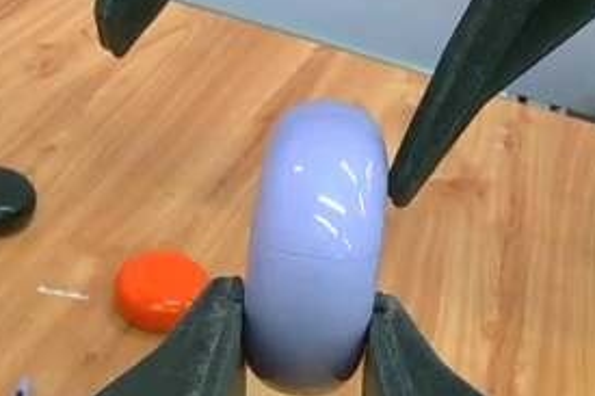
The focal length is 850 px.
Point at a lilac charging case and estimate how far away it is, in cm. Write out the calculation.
Pixel: (323, 193)
Endpoints: (294, 393), (336, 102)
Size in the image = √((336 - 294)² + (393 - 102)²) = 294 px
Physical size ≈ 4.6 cm
Depth = focal length × physical size / size in the image = 850 × 4.6 / 294 = 13.3 cm
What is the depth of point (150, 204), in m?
0.51
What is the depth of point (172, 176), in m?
0.54
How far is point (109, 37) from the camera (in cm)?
15.1
